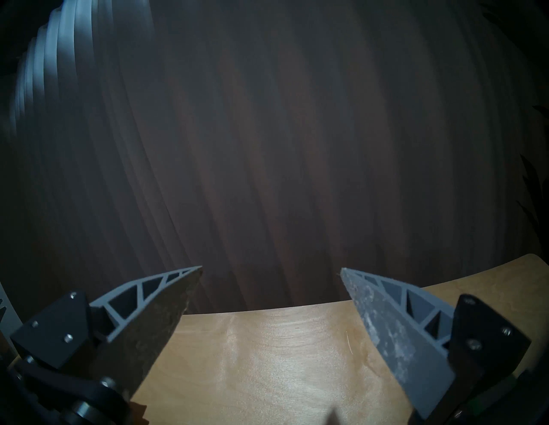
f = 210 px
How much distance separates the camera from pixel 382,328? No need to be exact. About 7 centimeters from the camera.
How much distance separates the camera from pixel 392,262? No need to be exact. About 81 centimeters from the camera.
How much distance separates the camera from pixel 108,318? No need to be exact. About 6 centimeters from the camera.
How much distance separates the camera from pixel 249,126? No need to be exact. About 78 centimeters from the camera.
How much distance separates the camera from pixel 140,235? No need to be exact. About 108 centimeters from the camera.
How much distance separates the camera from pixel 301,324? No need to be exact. About 30 centimeters from the camera.
